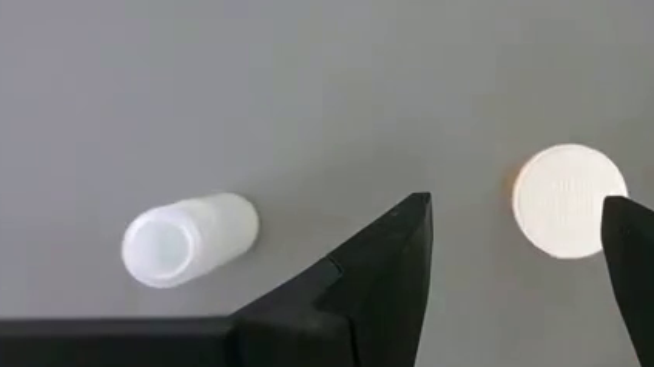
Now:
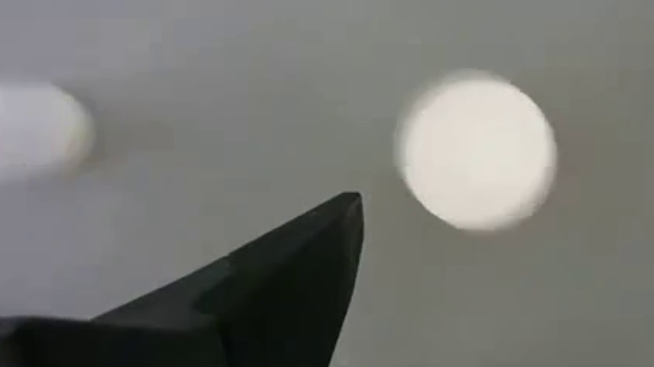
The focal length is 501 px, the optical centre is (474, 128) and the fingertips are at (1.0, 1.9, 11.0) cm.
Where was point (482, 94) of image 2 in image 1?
[570, 156]
